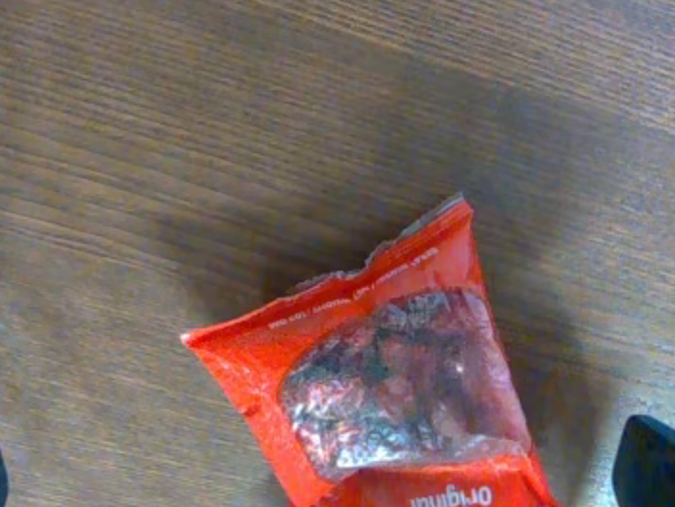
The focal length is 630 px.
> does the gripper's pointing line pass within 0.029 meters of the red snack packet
No.
